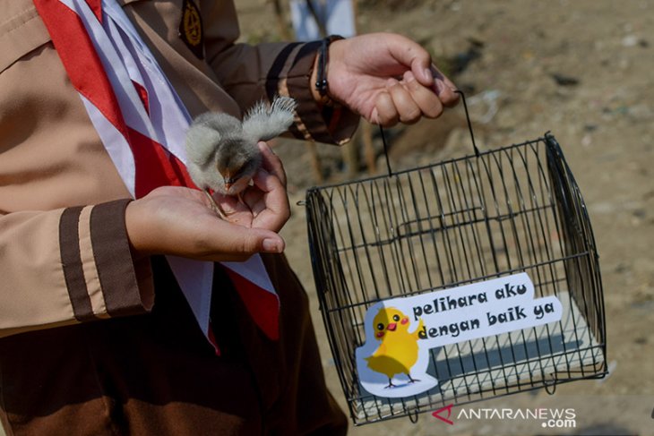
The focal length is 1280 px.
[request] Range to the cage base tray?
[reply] 1136 millimetres
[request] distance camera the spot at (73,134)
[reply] 974 millimetres
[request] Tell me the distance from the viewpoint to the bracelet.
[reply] 1150 millimetres
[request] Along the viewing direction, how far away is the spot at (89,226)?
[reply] 943 millimetres
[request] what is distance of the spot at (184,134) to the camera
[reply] 1003 millimetres
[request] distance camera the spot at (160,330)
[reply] 1019 millimetres
